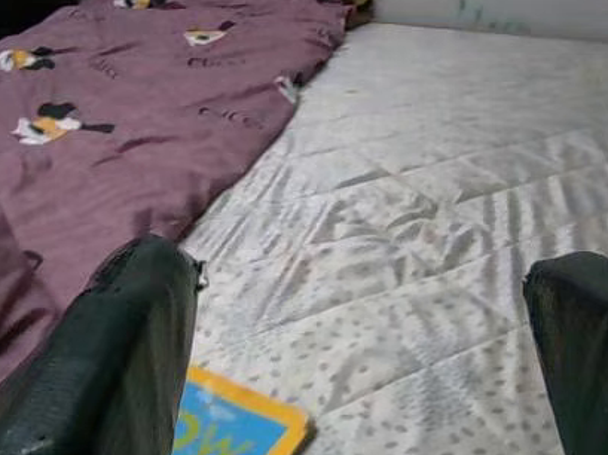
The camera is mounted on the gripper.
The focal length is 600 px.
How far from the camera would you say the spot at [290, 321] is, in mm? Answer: 501 millimeters or so.
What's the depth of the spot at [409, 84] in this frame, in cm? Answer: Close to 102.9 centimeters.
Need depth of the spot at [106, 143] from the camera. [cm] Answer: Maybe 75.3 centimeters.
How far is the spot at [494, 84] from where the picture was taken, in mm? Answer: Roughly 1038 millimeters from the viewpoint.
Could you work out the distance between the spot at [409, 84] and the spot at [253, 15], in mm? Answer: Around 411 millimeters, point to point.
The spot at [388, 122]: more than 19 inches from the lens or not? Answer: yes
